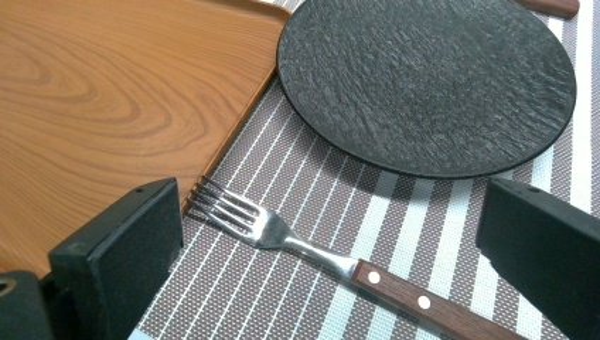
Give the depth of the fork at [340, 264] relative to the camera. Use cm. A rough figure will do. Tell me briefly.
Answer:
Approximately 17 cm.
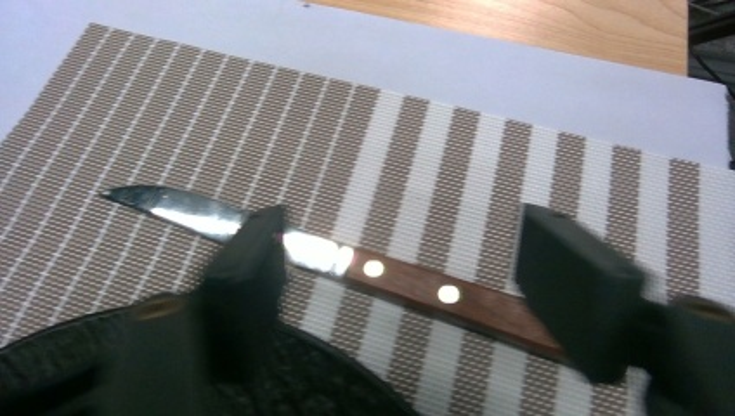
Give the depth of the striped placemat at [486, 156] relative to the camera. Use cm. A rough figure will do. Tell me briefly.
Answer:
Approximately 16 cm.
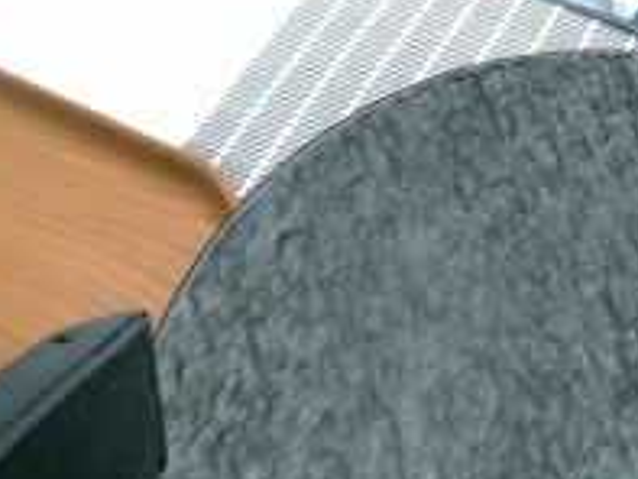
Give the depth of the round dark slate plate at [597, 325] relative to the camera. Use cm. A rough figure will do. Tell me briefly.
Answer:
Approximately 15 cm.
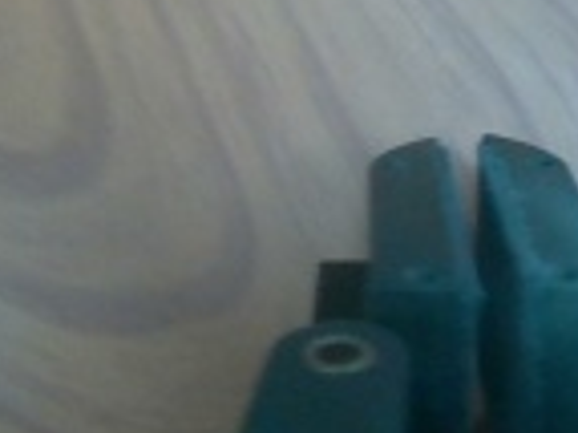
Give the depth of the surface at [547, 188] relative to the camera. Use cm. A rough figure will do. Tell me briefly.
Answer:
Approximately 9 cm.
